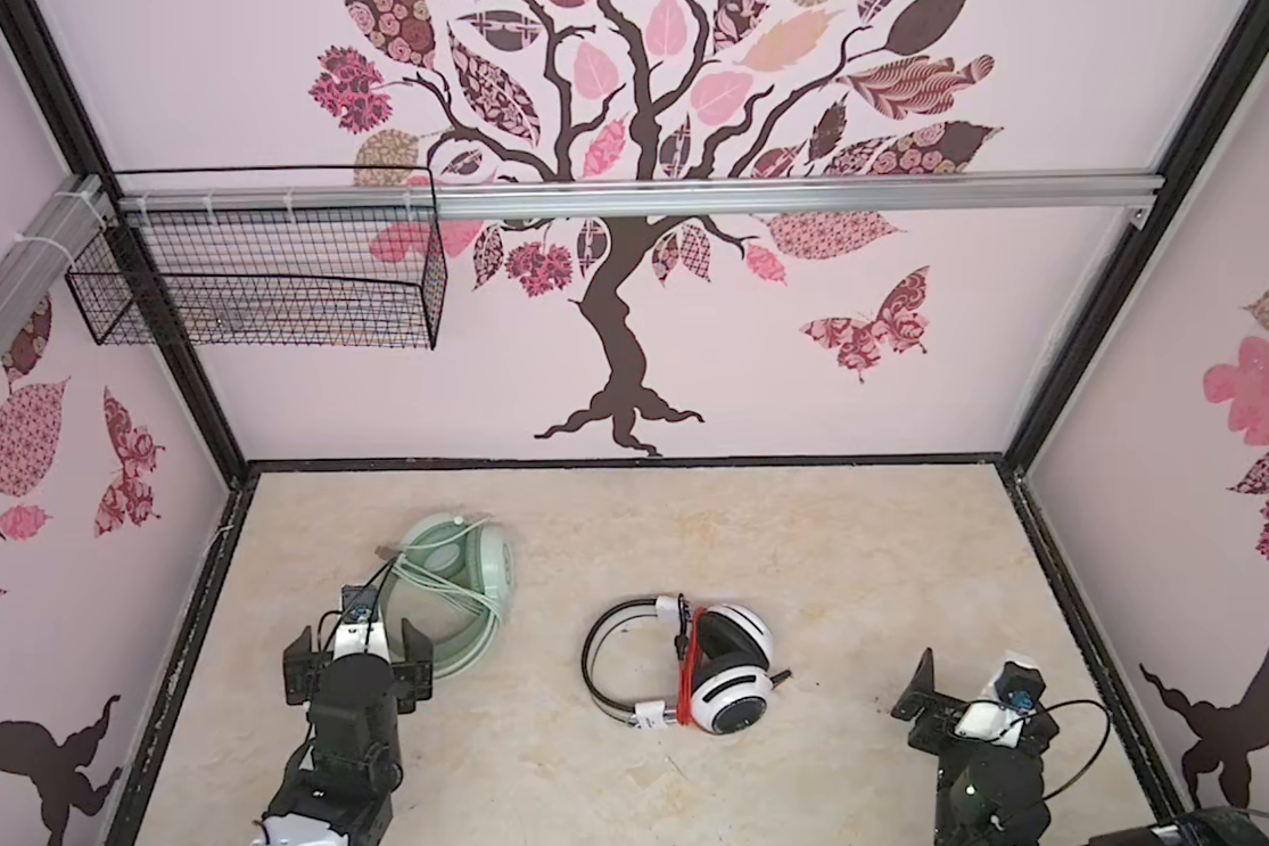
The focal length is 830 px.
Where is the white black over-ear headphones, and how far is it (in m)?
(730, 675), 0.899 m
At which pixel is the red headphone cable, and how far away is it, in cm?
(691, 639), 95.2 cm
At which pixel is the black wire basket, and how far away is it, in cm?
(348, 256), 95.9 cm
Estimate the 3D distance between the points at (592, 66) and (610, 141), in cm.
8.0
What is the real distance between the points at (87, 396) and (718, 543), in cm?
77.4
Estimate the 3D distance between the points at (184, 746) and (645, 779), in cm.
53.4
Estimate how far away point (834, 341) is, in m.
1.14
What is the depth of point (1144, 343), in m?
1.06
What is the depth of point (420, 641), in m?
0.80
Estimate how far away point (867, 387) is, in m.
1.19
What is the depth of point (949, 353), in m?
1.17
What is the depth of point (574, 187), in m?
0.95
